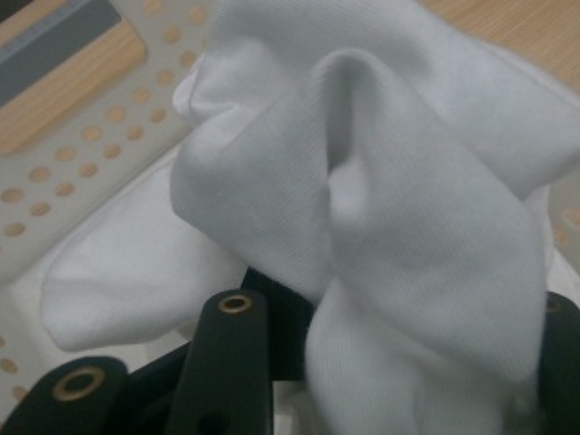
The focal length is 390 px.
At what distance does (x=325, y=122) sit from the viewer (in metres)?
0.07

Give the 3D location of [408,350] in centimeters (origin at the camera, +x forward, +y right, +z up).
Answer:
(6.7, 2.1, -2.3)

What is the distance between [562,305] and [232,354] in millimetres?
62

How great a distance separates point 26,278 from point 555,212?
252 millimetres

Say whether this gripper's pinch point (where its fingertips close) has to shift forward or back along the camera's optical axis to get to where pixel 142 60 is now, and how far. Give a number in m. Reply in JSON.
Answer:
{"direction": "forward", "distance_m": 0.078}

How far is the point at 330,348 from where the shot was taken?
0.07 m

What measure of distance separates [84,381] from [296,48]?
0.07 m

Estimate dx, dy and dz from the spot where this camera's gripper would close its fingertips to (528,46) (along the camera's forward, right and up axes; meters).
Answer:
(0.096, 0.114, 0.104)

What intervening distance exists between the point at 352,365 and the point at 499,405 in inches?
1.02

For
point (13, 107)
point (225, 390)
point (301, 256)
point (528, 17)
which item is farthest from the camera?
point (528, 17)

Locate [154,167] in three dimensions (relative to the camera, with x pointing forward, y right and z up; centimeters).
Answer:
(23.0, -7.6, 2.8)

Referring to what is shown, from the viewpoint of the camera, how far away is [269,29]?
0.253 feet

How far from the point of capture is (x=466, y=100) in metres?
0.07

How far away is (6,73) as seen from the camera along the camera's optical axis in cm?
16.2

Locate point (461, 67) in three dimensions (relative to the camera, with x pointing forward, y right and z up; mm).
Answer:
(65, 29, 26)

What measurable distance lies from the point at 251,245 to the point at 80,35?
143mm

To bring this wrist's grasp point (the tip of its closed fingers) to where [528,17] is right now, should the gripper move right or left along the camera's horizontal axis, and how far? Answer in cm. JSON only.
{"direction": "right", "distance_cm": 11.9}

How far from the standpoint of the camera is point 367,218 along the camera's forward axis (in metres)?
0.06

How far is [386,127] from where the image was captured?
2.35 inches

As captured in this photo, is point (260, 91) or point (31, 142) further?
point (31, 142)

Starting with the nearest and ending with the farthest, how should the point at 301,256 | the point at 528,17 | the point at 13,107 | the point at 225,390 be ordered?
the point at 225,390 < the point at 301,256 < the point at 13,107 < the point at 528,17

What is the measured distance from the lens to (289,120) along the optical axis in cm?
6.6

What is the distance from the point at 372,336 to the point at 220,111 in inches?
2.14

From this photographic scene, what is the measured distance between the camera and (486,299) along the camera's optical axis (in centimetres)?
5.8

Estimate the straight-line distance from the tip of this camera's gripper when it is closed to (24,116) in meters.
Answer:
0.15

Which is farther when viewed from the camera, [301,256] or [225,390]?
[301,256]
